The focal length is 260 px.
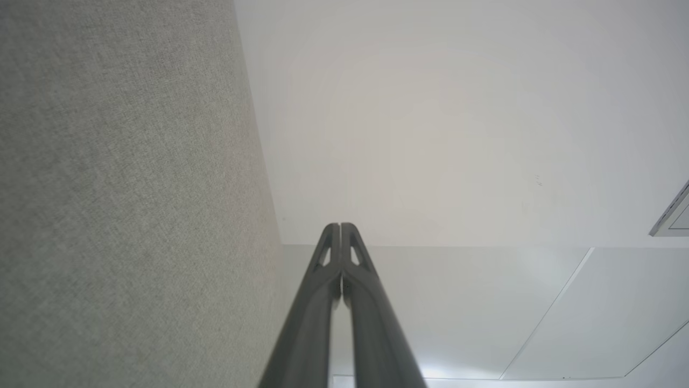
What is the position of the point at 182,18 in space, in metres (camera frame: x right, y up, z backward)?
(-0.124, 0.126, -0.198)

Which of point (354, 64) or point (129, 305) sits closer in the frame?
point (129, 305)

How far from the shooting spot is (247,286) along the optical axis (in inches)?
12.62

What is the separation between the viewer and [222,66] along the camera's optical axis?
26.4cm

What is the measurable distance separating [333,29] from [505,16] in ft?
0.984

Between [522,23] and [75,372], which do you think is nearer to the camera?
[75,372]

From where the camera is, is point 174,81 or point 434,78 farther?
point 434,78

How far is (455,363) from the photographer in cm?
99.8

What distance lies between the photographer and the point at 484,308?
0.832 m

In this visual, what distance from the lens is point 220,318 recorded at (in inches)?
10.10

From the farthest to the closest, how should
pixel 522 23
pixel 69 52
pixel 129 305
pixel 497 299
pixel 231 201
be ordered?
1. pixel 497 299
2. pixel 522 23
3. pixel 231 201
4. pixel 129 305
5. pixel 69 52

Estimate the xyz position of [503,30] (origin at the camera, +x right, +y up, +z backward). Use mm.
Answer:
(284, 267, -453)

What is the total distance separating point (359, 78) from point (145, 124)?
1.361 ft

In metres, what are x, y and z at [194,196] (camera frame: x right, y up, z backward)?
(-0.120, -0.012, -0.211)

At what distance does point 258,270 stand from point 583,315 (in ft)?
3.464

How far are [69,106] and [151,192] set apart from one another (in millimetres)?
65

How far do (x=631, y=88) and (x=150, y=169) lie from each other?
2.525 ft

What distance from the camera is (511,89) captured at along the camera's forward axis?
50.0 cm

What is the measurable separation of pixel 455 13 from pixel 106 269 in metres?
0.561

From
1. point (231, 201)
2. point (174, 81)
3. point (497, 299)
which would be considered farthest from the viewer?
point (497, 299)

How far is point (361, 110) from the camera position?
53.7 cm

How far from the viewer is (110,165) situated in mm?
138

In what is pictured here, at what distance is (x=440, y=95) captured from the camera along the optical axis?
514 millimetres
